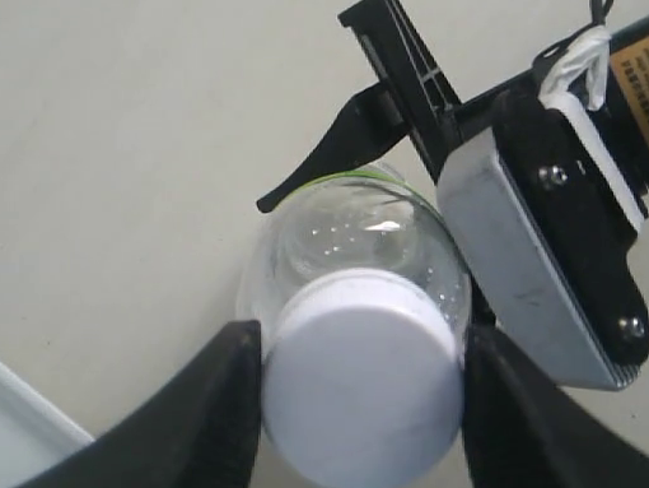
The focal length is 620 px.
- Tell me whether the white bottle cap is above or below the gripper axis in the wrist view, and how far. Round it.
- up: 0.01 metres
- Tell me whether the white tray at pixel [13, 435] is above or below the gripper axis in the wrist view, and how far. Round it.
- down: 0.16 metres
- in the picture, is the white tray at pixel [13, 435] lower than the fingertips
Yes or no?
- yes
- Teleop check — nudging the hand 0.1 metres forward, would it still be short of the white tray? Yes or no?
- yes
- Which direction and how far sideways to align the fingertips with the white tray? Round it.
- left: 0.18 metres
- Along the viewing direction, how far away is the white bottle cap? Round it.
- about 0.11 metres
